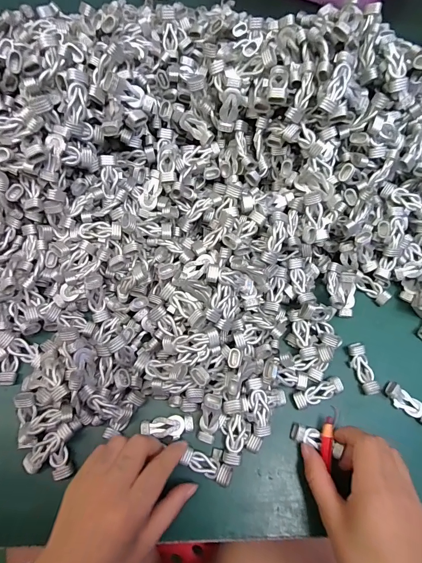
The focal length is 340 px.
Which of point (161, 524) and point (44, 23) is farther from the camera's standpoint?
point (44, 23)

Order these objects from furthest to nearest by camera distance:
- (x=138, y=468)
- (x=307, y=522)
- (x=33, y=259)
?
(x=33, y=259) > (x=307, y=522) > (x=138, y=468)

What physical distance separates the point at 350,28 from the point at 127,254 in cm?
25.4

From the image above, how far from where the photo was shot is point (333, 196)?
0.29m

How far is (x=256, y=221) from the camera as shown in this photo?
29.3 centimetres

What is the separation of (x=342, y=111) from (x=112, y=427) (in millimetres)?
321

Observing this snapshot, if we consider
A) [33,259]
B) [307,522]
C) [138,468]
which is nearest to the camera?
[138,468]

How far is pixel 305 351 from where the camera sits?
29.7cm

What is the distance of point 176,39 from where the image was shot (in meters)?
0.33

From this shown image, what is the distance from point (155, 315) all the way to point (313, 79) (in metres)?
0.24

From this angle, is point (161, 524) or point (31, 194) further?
point (31, 194)

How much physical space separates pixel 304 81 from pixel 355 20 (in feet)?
0.21

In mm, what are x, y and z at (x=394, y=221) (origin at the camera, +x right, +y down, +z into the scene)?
(169, -55, 309)

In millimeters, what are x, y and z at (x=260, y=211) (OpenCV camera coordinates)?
(43, -62, 297)

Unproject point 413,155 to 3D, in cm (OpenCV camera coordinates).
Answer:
(17.9, -11.2, 29.6)

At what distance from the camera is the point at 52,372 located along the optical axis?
276mm

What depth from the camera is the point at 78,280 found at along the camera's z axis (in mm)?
287

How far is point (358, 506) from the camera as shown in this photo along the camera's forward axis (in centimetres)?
22.9

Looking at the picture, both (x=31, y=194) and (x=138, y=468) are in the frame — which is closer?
(x=138, y=468)

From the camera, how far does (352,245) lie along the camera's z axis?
0.32 meters

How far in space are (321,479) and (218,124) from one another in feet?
1.01

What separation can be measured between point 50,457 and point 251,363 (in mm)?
178

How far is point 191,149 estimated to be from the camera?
1.045 feet
